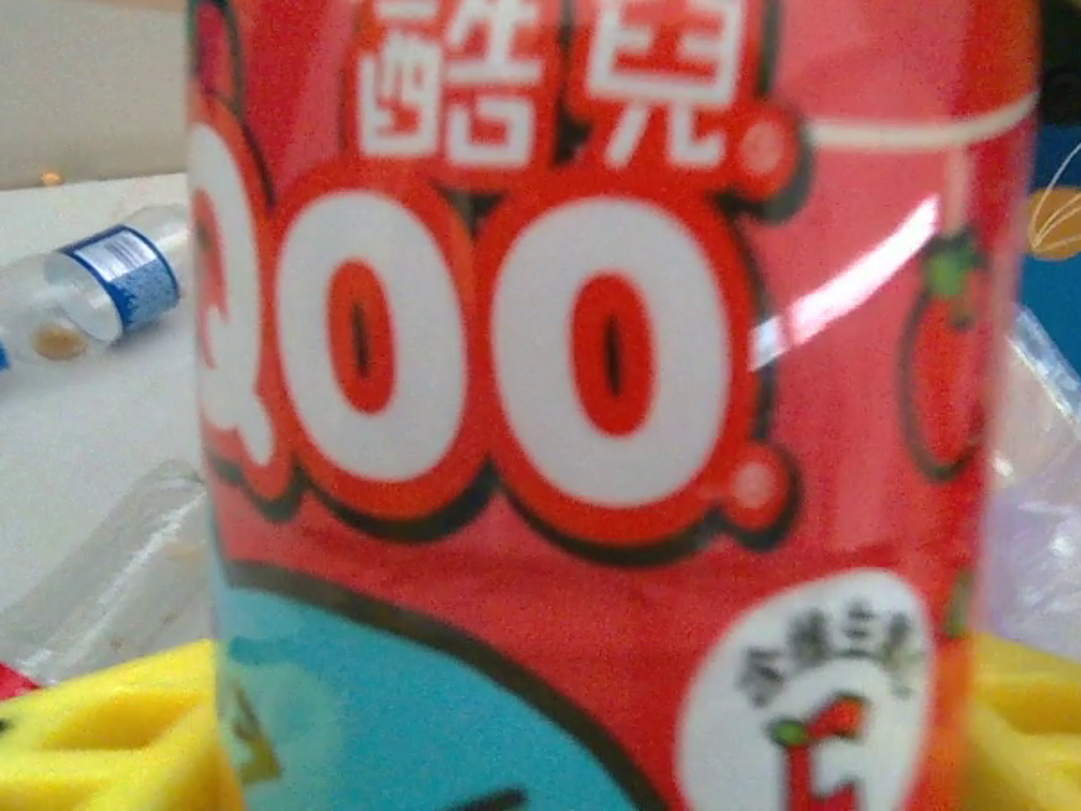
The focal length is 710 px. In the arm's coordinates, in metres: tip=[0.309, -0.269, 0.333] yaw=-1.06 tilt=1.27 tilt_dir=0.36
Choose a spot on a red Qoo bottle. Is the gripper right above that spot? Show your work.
Red Qoo bottle: at (593, 399)
Spot straight below the gripper: (587, 641)
Error right in the picture: about -0.023 m
Error up in the picture: about -0.006 m, ignoring height (the point only appears above the landing spot because of the viewpoint)
Picture right, in the arm's axes = (cos(yaw), sin(yaw)) = (cos(-1.06), sin(-1.06)) = (0.489, -0.872)
Picture up, in the arm's axes = (-sin(yaw), cos(yaw)) = (0.872, 0.489)
Move = error right * picture right + error up * picture up = -0.023 * (0.489, -0.872) + (-0.006) * (0.872, 0.489) = (-0.016, 0.017) m
Target = tip + move = (0.309, -0.269) + (-0.016, 0.017) = (0.293, -0.252) m
Length of the move = sqrt((-0.016)^2 + 0.017^2) = 0.023 m
Lined up (within 0.02 m)? 0.023 >= 0.02, so no
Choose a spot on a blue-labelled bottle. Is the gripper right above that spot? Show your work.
Blue-labelled bottle: at (112, 282)
Spot straight below the gripper: (587, 641)
Error right in the picture: about -0.175 m
Error up in the picture: about 0.275 m
Picture right, in the arm's axes = (cos(yaw), sin(yaw)) = (cos(-1.06), sin(-1.06)) = (0.489, -0.872)
Picture up, in the arm's axes = (-sin(yaw), cos(yaw)) = (0.872, 0.489)
Move = error right * picture right + error up * picture up = -0.175 * (0.489, -0.872) + 0.275 * (0.872, 0.489) = (0.154, 0.287) m
Target = tip + move = (0.309, -0.269) + (0.154, 0.287) = (0.463, 0.018) m
Length of the move = sqrt(0.154^2 + 0.287^2) = 0.326 m
Lined up (within 0.02 m)? 0.326 >= 0.02, so no
